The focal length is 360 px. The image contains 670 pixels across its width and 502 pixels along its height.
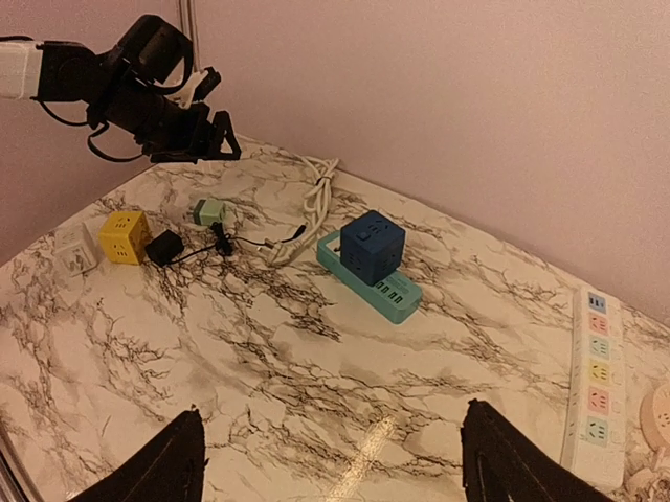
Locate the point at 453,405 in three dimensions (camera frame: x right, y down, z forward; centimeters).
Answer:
(14.2, 17.5, 36.0)

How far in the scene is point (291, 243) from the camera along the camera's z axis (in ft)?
1.760

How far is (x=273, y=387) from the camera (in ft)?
1.226

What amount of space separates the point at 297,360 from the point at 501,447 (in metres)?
0.349

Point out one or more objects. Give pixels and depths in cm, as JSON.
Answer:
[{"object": "long white power strip", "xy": [596, 378], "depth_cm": 34.2}, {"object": "blue cube socket", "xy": [365, 244], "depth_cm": 41.6}, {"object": "yellow cube", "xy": [121, 236], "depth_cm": 45.7}, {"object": "white cube", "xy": [73, 252], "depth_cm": 44.6}, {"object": "black adapter", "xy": [162, 248], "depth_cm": 49.0}]

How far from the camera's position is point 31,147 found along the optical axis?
509mm

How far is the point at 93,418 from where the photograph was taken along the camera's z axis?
12.55 inches

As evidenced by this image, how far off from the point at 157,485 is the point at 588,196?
593 mm

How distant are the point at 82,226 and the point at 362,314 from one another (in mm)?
438

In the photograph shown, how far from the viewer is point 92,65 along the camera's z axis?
0.889 feet

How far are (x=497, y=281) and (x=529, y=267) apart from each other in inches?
3.10

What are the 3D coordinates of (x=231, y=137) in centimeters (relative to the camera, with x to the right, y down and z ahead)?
(-12.8, -15.0, 46.4)

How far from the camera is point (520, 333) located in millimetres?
430

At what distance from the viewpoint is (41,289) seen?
445 millimetres

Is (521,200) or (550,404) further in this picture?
(521,200)

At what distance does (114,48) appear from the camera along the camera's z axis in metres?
0.304

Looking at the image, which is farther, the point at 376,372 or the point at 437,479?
the point at 376,372

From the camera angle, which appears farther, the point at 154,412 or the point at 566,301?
the point at 566,301
